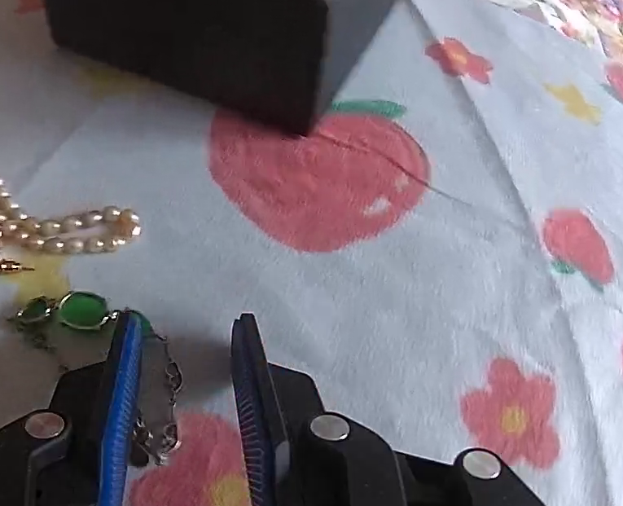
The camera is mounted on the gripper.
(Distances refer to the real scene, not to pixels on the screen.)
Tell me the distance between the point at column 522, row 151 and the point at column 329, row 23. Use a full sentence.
Taking depth into account, the point at column 522, row 151 and the point at column 329, row 23 are 0.104 meters apart.
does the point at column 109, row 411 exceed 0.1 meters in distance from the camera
nope
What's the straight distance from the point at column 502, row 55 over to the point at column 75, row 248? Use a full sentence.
As the crow flies, the point at column 502, row 55 to the point at column 75, row 248 is 0.221 meters.
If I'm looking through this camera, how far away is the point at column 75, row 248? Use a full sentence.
Relative to the camera, the point at column 75, row 248 sits at a depth of 0.137 meters.
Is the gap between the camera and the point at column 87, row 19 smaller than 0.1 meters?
nope
